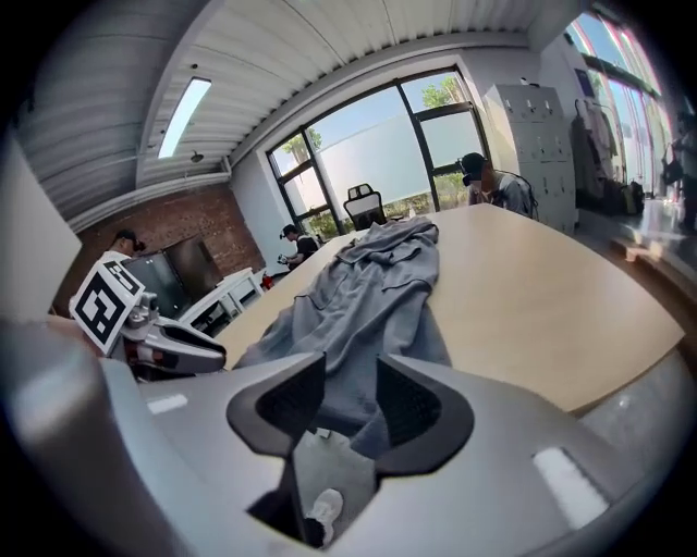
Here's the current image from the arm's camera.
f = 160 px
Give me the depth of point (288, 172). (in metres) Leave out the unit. 2.58
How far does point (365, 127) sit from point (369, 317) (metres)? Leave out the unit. 2.80
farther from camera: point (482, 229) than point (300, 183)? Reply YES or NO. NO
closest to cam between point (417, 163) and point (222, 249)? point (417, 163)
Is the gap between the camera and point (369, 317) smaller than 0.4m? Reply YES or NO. YES
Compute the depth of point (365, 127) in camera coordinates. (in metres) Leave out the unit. 1.94
